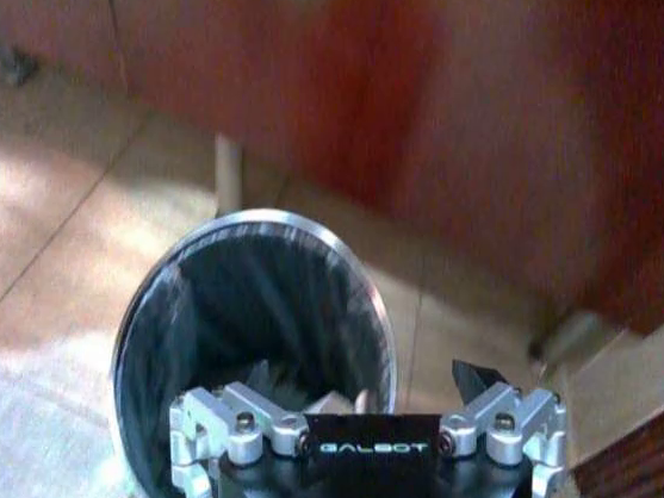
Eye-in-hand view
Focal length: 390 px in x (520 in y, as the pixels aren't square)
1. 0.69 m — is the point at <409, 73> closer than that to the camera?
Yes
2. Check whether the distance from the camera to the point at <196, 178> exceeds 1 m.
No
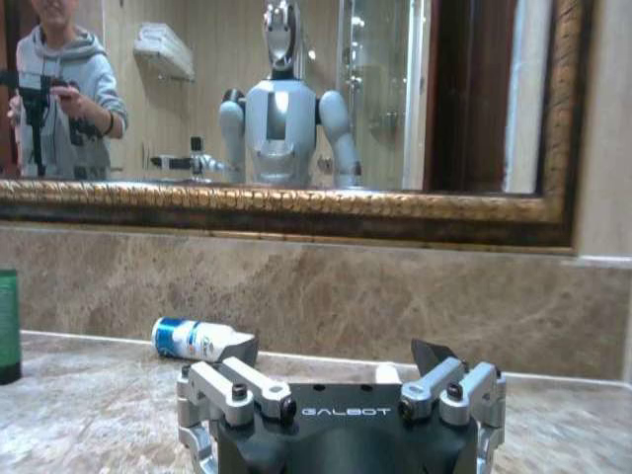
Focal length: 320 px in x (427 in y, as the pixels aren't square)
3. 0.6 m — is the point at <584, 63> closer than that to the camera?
Yes
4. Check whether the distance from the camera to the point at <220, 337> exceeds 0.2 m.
Yes
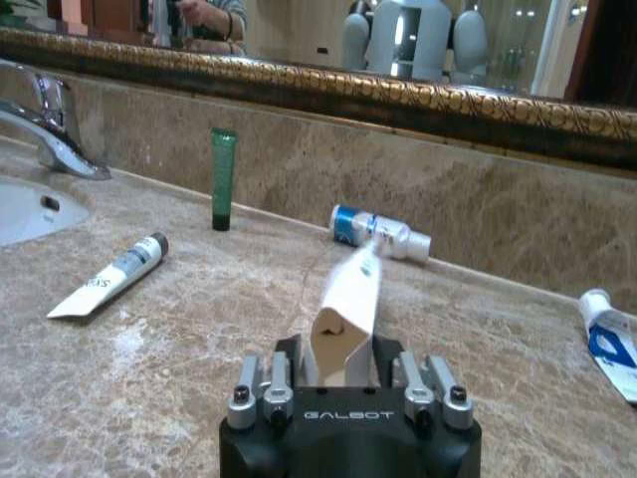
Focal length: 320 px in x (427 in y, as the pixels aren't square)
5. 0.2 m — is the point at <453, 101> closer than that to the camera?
No
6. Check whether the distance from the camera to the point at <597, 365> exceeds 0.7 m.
No
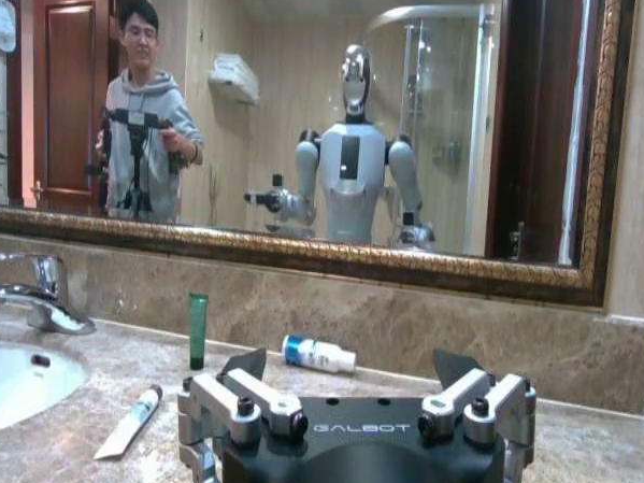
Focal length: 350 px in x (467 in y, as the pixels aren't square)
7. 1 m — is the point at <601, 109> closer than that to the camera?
Yes
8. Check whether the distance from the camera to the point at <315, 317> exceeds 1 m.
No
